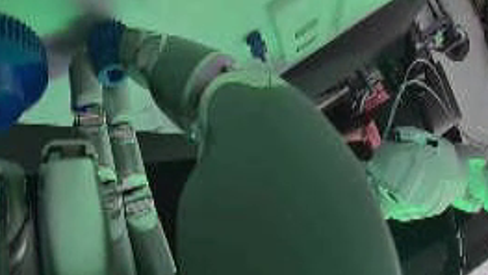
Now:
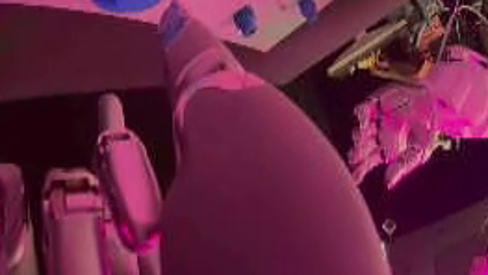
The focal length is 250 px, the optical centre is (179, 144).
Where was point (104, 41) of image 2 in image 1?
out of view
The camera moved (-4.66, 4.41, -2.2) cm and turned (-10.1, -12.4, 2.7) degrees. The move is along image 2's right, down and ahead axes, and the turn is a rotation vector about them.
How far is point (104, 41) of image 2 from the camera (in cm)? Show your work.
Match in image 1: out of view, so can't triangulate
Depth: about 20.3 cm
